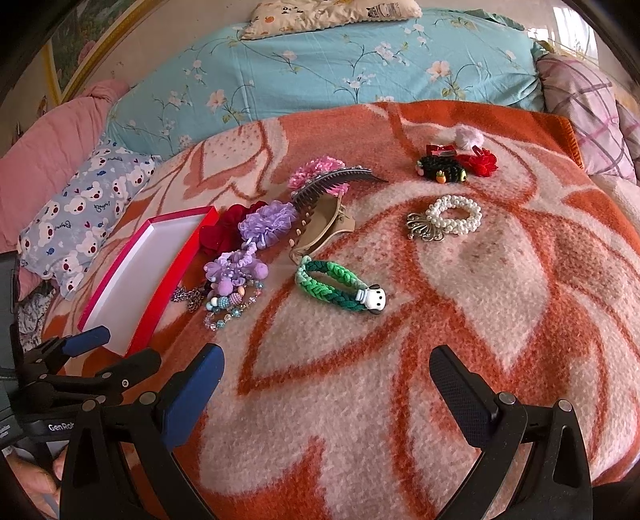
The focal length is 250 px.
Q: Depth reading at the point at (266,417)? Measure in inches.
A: 5.8 in.
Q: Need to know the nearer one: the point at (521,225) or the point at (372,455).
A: The point at (372,455).
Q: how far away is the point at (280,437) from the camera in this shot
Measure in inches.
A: 5.3 in.
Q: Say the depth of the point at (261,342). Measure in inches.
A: 7.6 in.
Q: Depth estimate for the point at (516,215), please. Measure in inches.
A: 8.4 in.
